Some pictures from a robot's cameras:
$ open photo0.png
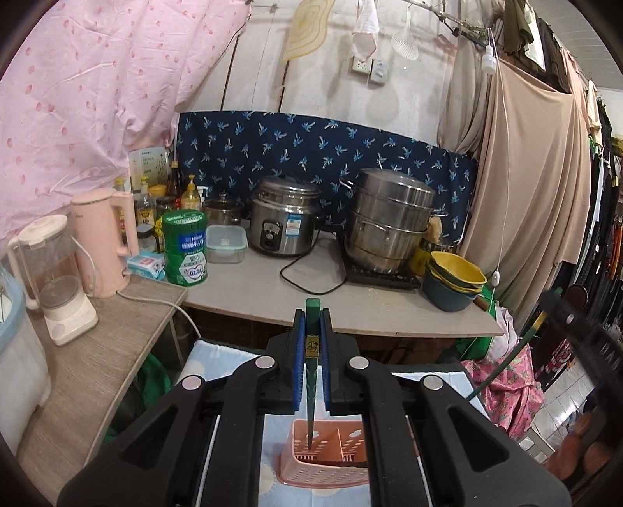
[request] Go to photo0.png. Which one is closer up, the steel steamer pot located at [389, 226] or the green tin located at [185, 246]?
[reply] The green tin.
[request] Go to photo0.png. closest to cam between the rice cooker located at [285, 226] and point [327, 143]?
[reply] The rice cooker located at [285, 226].
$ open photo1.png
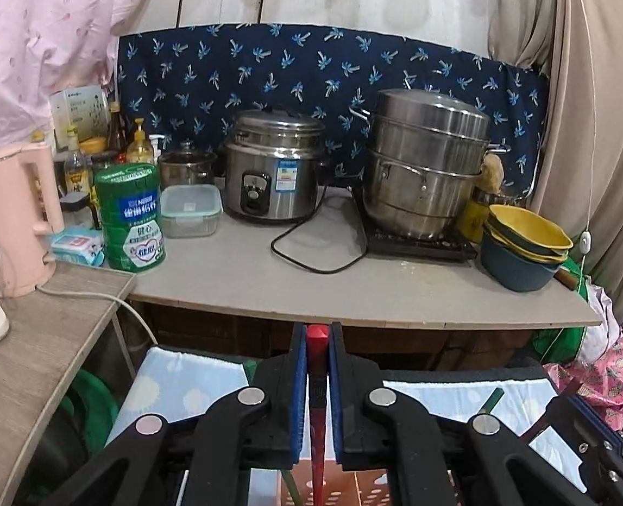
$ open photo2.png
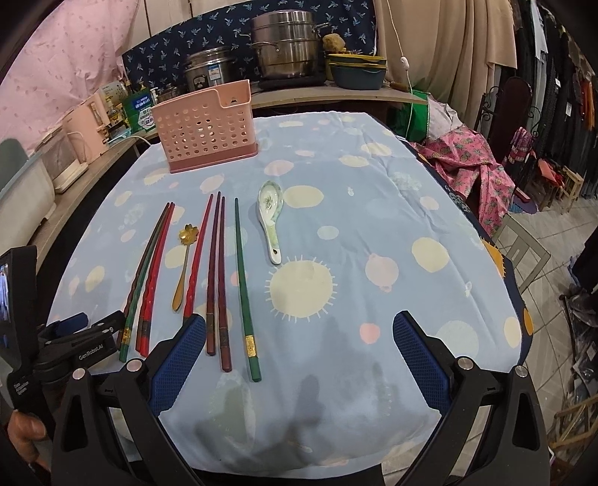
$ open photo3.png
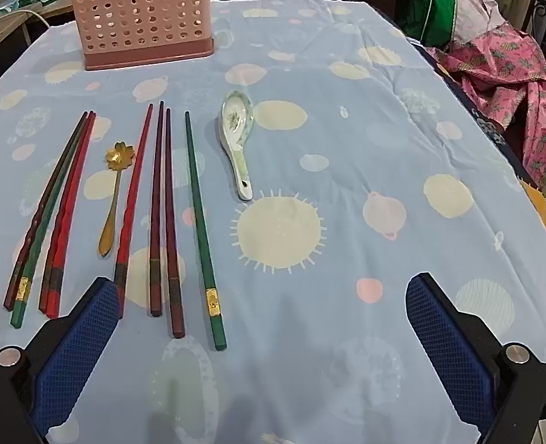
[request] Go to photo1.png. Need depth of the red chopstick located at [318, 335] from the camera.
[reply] 113mm.
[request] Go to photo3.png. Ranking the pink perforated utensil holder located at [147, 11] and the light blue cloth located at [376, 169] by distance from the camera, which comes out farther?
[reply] The pink perforated utensil holder.
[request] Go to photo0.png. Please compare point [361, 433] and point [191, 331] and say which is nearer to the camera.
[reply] Point [361, 433].
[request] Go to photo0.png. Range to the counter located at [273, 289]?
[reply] 671mm.
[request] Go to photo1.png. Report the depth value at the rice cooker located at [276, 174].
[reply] 739mm.
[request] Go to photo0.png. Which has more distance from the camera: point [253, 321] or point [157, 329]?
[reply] Point [253, 321].
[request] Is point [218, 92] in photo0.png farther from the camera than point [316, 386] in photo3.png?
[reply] Yes.
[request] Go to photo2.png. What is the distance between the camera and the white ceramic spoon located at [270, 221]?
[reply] 274mm.
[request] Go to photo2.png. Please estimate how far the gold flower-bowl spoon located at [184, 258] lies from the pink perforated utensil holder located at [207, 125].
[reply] 248mm.
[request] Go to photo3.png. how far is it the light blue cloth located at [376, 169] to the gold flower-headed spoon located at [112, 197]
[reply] 223mm.
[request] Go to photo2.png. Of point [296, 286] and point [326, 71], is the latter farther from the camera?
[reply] Yes.
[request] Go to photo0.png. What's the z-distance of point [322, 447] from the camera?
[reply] 260mm.
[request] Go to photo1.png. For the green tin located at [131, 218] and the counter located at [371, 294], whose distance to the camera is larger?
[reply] The counter.
